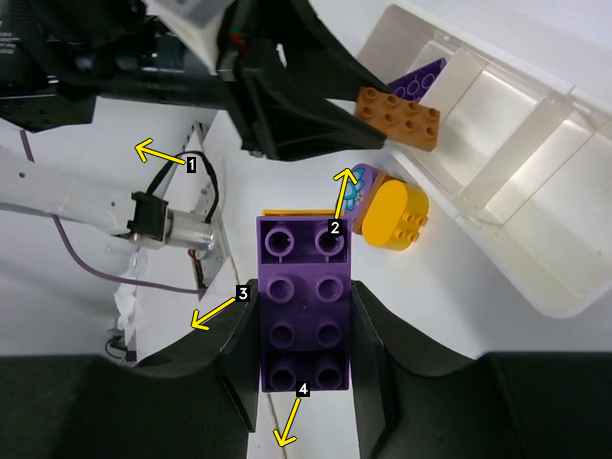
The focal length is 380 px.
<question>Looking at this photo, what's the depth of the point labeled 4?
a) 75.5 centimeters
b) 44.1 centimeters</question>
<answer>b)</answer>
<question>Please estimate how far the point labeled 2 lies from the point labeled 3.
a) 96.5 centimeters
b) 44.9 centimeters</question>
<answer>b)</answer>
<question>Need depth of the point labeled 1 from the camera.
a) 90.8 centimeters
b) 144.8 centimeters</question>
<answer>a)</answer>
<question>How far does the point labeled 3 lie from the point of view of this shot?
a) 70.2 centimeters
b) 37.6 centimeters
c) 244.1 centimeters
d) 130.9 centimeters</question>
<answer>a)</answer>
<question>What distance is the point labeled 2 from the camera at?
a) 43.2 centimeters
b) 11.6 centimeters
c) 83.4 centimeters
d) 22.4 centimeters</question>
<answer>a)</answer>
